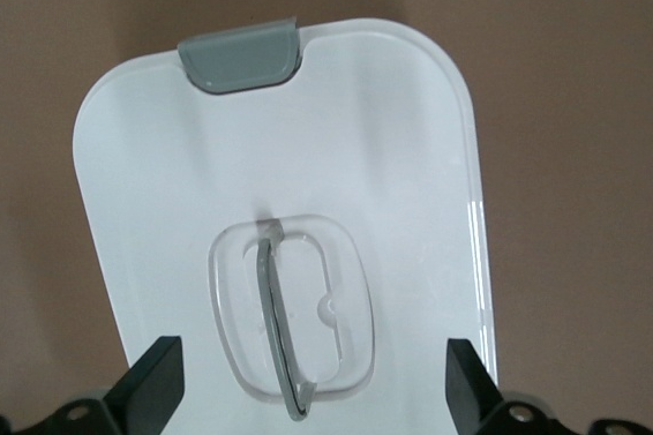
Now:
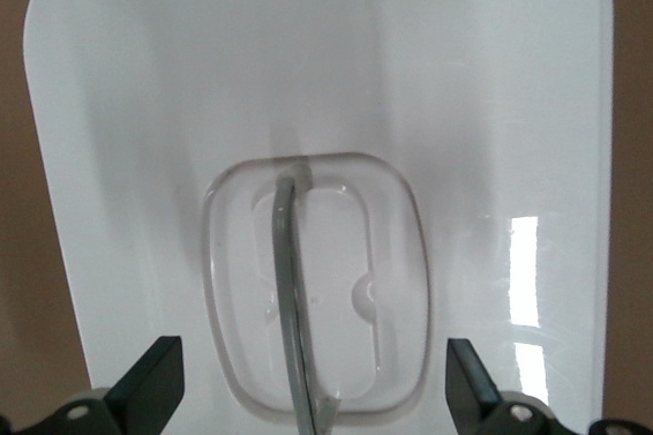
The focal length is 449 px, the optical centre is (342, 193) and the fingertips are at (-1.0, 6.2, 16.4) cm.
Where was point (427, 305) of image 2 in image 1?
[370, 313]
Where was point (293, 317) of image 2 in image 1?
[275, 327]
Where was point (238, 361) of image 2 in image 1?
[241, 362]
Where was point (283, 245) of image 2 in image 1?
[264, 281]
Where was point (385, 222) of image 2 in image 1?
[336, 259]
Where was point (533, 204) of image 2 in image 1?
[433, 241]
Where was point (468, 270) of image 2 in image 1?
[395, 288]
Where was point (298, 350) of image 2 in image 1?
[280, 350]
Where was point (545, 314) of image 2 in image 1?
[448, 315]
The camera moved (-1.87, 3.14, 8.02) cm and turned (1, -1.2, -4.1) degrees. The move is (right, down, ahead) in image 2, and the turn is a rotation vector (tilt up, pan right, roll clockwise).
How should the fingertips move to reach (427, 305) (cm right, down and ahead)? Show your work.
Same point in image 1: (370, 313)
Lens distortion: small
With the camera's turn undone = (370, 313) rotated by (-1, 1.2, 4.1) degrees = (371, 324)
Parallax in x = 371 - 427 = -56 px
Pixels from centre = 371 - 342 = 29 px
Depth = (focal length * move right - pixels from centre * move ahead) / parallax = (449 * (-1.87) - 29 * 8.02) / (-56) = (-839.63 - 232.58) / (-56) = -1072.21 / (-56) = 19.1 cm
Right of the camera = (x - centre x) * depth / focal length = (427 - 342) * 19.1 / 449 = 3.6 cm
Down from the camera = (y - centre y) * depth / focal length = (305 - 193) * 19.1 / 449 = 4.8 cm
From the fingertips = (right, down, depth) - fingertips = (3.6, 4.8, 19.1) - (-1.0, 6.2, 16.4) = (4.6, -1.4, 2.7) cm
Between the fingers? no
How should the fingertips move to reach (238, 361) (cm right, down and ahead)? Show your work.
Same point in image 1: (241, 362)
Lens distortion: small
With the camera's turn undone = (241, 362) rotated by (-1, 1.2, 4.1) degrees = (238, 363)
Parallax in y = 363 - 361 = 2 px, too small to triangulate
Depth by eye ≈ 20.4 cm
Right of the camera = (x - centre x) * depth / focal length = (238 - 342) * 20.4 / 449 = -4.7 cm
Down from the camera = (y - centre y) * depth / focal length = (361 - 193) * 20.4 / 449 = 7.6 cm
From the fingertips = (right, down, depth) - fingertips = (-4.7, 7.6, 20.4) - (-1.0, 6.2, 16.4) = (-3.7, 1.4, 4.0) cm
Between the fingers? no
